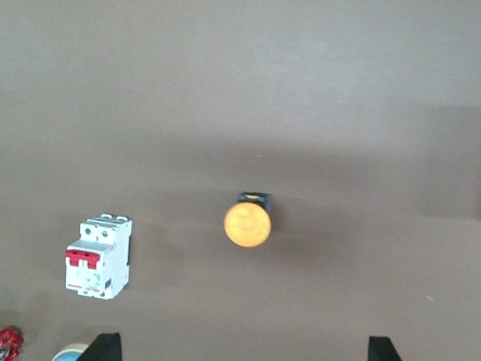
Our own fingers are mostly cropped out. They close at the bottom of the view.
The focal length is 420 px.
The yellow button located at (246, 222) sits 20.6 centimeters from the gripper's fingertips.
